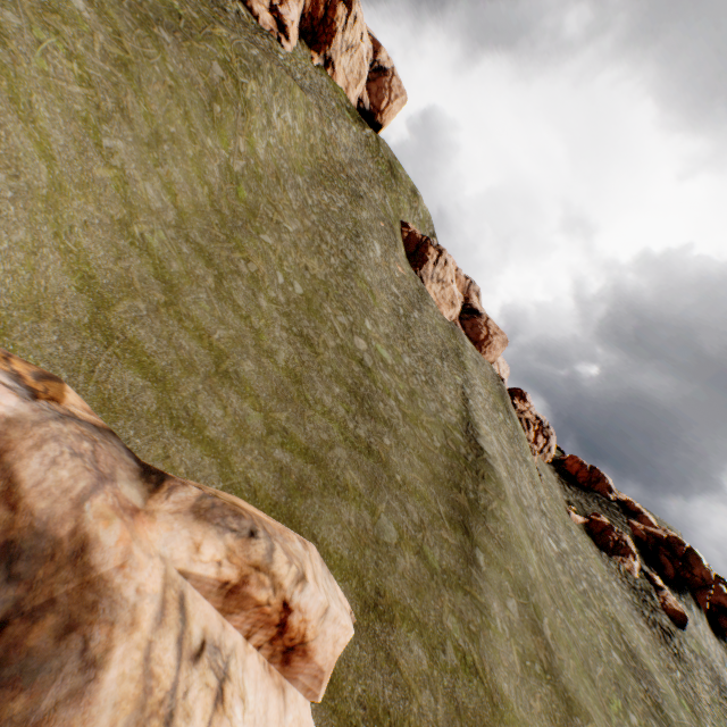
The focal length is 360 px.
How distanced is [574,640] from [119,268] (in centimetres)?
3037

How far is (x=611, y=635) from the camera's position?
2791 centimetres

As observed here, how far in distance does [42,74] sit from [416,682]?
2197 cm

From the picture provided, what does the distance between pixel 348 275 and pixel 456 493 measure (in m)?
18.4

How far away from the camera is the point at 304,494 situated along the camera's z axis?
13391 mm

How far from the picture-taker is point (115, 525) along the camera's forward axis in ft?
19.1

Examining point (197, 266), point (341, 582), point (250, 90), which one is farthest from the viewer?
point (250, 90)

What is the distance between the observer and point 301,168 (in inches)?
1302

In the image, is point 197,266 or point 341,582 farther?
point 197,266

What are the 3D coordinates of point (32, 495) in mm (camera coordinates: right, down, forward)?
(-4619, 1846, 5070)

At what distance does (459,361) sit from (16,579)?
3950cm

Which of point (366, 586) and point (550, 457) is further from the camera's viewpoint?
point (550, 457)

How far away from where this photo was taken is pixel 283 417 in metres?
15.3

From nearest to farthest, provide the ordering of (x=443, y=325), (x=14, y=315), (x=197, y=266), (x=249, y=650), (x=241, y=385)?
(x=249, y=650), (x=14, y=315), (x=241, y=385), (x=197, y=266), (x=443, y=325)

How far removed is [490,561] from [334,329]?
51.9 ft

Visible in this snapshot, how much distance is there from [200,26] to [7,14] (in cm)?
1573

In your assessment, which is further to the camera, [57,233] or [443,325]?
[443,325]

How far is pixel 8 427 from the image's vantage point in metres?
5.19

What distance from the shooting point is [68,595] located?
505 centimetres

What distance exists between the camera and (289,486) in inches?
518

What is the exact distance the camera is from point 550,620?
20.3 metres

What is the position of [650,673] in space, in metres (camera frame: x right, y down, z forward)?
(21.87, 23.60, 27.72)

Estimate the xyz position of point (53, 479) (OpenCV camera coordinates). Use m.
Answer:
(-4.57, 1.72, 5.37)
